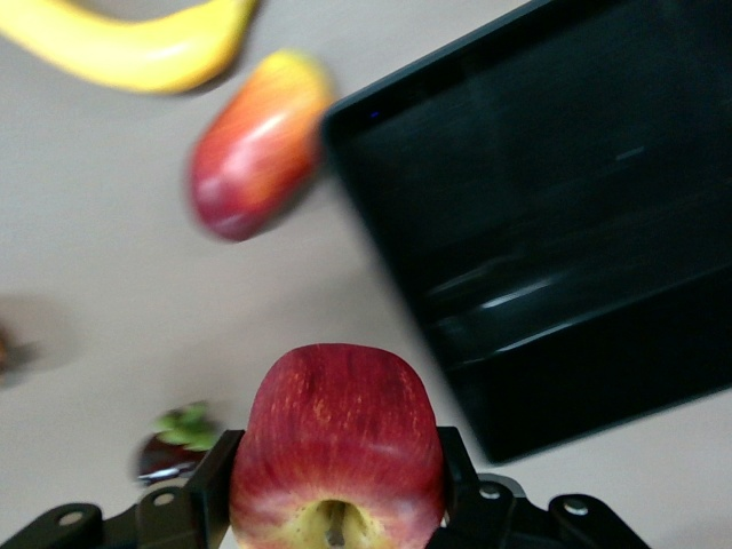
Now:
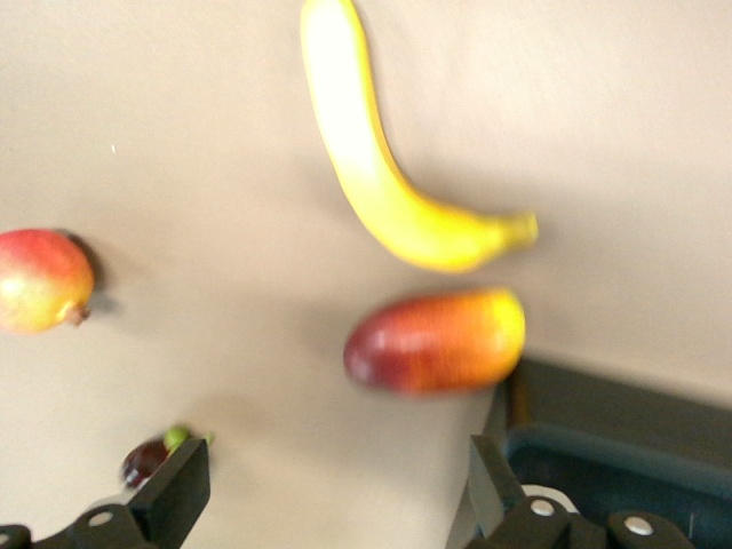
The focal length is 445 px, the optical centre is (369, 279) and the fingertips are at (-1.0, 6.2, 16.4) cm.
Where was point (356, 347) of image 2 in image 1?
[202, 204]
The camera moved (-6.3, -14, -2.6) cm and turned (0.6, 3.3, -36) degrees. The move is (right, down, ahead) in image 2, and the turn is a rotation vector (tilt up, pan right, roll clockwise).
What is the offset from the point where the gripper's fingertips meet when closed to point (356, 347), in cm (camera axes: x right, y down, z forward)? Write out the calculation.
Same point in image 1: (202, 204)
Lens distortion: small
Corrected for the turn = (202, 204) rotated by (-0.6, -3.3, 36) degrees = (251, 114)
Disparity in y = 114 − 347 = -233 px
Pixels from centre = 114 − 279 = -165 px
Depth = (focal length × move down − pixels from centre × move ahead) / disparity = (445 × (-14) − (-165) × (-2.6)) / (-233) = (-6230 − 429) / (-233) = -6659 / (-233) = 28.6 cm
Right of the camera = (x − centre x) × depth / focal length = (356 − 369) × 28.6 / 445 = -0.8 cm
Down from the camera = (y − centre y) × depth / focal length = (347 − 279) × 28.6 / 445 = 4.4 cm
From the fingertips = (right, down, depth) − fingertips = (-0.8, 4.4, 28.6) − (-1.0, 6.2, 16.4) = (0.2, -1.8, 12.2) cm
Between the fingers? no
